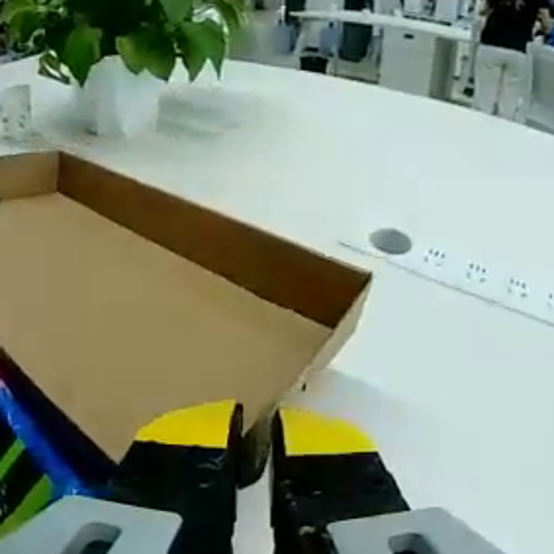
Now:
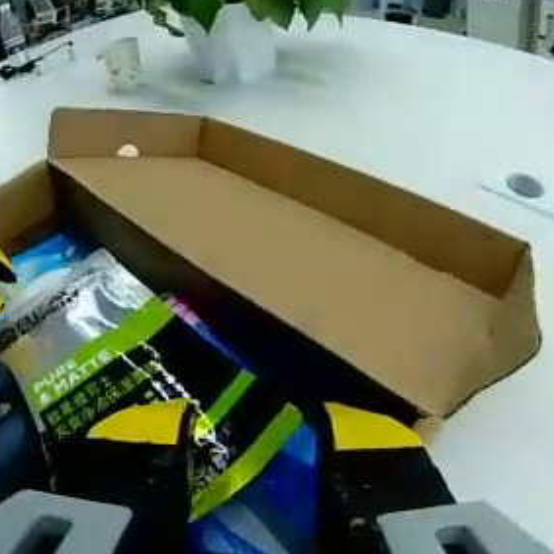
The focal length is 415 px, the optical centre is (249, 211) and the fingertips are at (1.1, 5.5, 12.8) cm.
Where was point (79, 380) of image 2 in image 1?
out of view
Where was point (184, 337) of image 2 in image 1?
out of view
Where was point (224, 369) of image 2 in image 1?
[5, 435]
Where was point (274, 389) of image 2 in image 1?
[38, 458]
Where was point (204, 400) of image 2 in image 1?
out of view
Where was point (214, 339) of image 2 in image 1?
[6, 406]
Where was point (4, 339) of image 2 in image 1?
out of view
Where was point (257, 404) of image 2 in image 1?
[25, 470]
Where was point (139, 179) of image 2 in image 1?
out of view
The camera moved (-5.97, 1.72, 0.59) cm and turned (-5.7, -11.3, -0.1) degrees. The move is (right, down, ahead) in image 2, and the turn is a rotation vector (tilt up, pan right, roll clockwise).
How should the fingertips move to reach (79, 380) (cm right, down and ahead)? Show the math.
Match in image 1: out of view, so can't triangulate
Estimated depth ≈ 14.9 cm
Right of the camera ≈ -7.0 cm
Down from the camera ≈ 6.9 cm
Offset = (right, down, depth) - fingertips = (-7.0, 6.9, 14.9) - (1.1, 5.5, 12.8) = (-8.1, 1.4, 2.1) cm
If I closed now, would that point be between the fingertips? no
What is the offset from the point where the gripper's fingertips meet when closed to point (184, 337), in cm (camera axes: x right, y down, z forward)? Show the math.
Match in image 1: out of view, so can't triangulate
Estimated depth ≈ 16.3 cm
Right of the camera ≈ -2.7 cm
Down from the camera ≈ 5.2 cm
Offset = (right, down, depth) - fingertips = (-2.7, 5.2, 16.3) - (1.1, 5.5, 12.8) = (-3.8, -0.3, 3.5) cm
If I closed now, would that point be between the fingertips? no
